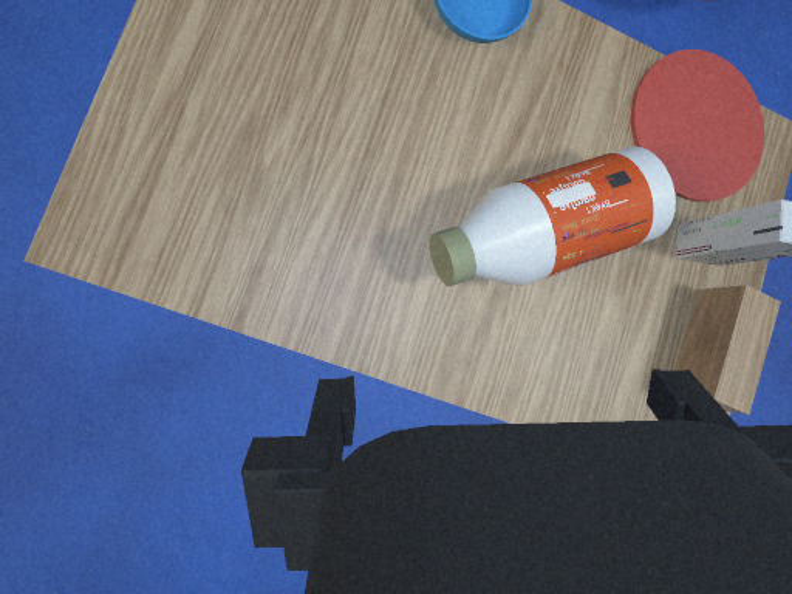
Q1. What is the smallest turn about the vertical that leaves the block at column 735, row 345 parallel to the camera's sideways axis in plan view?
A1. 69°.

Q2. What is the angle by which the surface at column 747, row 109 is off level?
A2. 0°.

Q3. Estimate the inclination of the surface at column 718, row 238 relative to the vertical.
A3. 0°.

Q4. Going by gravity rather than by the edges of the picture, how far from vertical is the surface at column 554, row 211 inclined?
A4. 79°.

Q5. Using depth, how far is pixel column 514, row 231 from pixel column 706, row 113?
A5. 7.7 inches.

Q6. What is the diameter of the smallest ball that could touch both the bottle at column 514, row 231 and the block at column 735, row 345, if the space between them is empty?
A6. 2.4 inches.

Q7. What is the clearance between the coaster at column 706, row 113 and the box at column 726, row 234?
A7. 0.7 inches.

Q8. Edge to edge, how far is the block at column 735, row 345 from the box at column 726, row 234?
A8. 0.7 inches.

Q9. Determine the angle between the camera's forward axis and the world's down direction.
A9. 14°.

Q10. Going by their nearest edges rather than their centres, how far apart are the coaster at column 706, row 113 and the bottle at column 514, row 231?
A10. 1.3 inches.

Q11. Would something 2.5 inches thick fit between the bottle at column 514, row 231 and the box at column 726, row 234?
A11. No.

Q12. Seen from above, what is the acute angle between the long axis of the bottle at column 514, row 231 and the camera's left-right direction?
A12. 19°.

